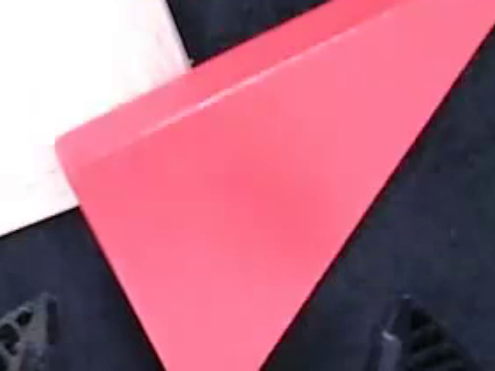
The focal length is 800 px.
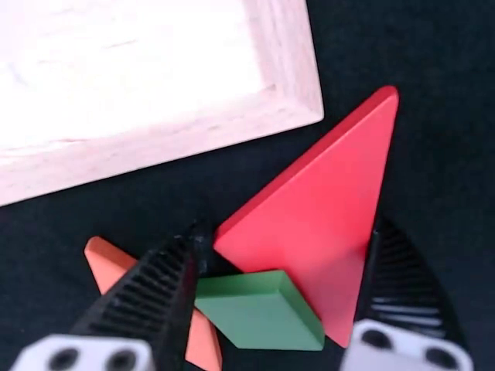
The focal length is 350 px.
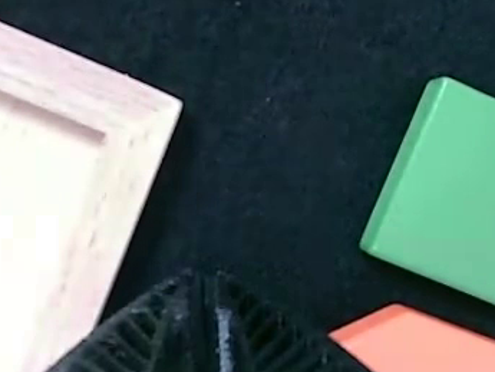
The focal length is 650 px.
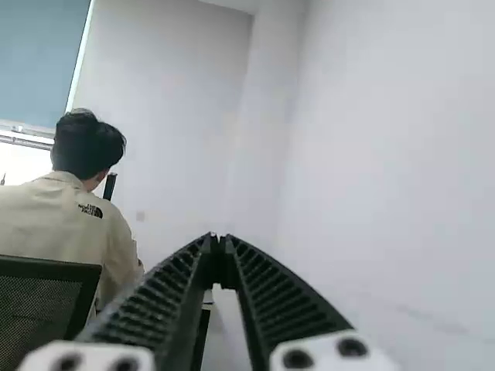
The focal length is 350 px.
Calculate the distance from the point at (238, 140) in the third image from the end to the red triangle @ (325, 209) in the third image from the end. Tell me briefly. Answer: Somewhere around 3.5 cm.
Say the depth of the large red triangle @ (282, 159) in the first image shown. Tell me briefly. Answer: Roughly 12.2 cm.
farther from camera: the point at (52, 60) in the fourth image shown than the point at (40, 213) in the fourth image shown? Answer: yes
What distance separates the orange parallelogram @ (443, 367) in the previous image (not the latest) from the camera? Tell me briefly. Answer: 12.5 cm, roughly.
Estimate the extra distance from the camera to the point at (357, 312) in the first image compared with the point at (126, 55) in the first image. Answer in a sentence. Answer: It's 2.9 cm farther away.
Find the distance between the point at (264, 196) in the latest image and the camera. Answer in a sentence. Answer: That's 168.9 cm.
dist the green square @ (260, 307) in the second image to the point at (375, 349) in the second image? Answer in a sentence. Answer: The distance is about 4.9 cm.
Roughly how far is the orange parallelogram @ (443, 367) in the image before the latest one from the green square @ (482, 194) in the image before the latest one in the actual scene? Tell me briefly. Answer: Estimated: 3.4 cm.
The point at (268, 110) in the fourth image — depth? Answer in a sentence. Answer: The camera is 179.9 cm from the point at (268, 110) in the fourth image.
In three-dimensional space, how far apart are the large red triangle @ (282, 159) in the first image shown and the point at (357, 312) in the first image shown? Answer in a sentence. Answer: It's about 4.1 cm.
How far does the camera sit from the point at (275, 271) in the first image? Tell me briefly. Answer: Roughly 13.2 cm.
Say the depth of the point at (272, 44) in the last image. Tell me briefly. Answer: Approximately 188.2 cm.
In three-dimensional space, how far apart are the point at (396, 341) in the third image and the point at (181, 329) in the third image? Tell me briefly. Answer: About 4.1 cm apart.
